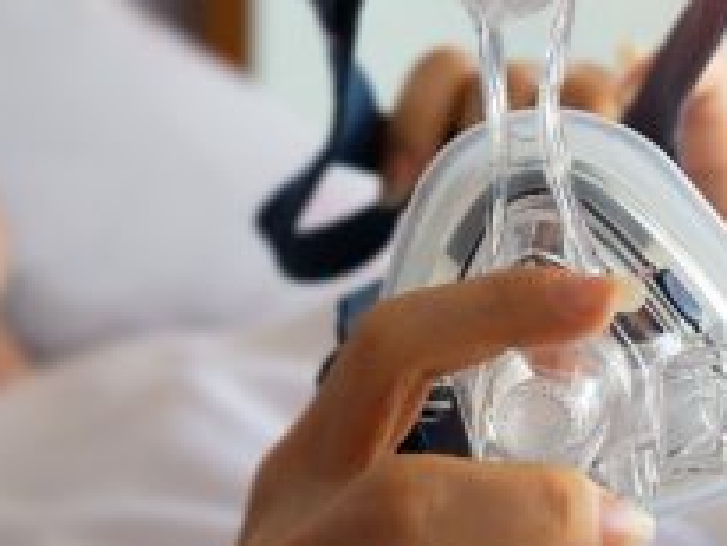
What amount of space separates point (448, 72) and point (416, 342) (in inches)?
5.9

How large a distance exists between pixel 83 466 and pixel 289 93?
65 cm

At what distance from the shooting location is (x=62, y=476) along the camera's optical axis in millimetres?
854

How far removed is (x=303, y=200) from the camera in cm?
62

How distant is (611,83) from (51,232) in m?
0.75

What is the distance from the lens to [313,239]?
615 millimetres

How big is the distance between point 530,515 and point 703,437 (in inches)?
1.7

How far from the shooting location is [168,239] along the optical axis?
3.92 feet

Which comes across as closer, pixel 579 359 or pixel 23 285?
pixel 579 359

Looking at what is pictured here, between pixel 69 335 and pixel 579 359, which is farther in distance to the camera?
pixel 69 335

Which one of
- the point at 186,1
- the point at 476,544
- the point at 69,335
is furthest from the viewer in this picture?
the point at 186,1

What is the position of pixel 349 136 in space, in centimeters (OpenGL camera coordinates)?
(0, 4, -59)

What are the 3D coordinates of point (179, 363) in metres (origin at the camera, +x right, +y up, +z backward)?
(-0.08, -0.04, -0.91)

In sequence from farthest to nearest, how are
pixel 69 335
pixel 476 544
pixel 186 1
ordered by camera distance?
pixel 186 1 > pixel 69 335 > pixel 476 544

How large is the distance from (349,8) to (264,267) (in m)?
0.61

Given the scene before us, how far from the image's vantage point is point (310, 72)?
1.39 m

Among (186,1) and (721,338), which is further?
(186,1)

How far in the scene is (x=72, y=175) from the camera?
124cm

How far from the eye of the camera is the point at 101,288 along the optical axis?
3.91 feet

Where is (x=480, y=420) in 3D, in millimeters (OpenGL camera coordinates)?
(23, -29, -427)

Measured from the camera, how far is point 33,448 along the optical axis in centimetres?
89

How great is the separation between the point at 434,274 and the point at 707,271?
0.06m

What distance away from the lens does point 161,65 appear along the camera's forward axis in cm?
130
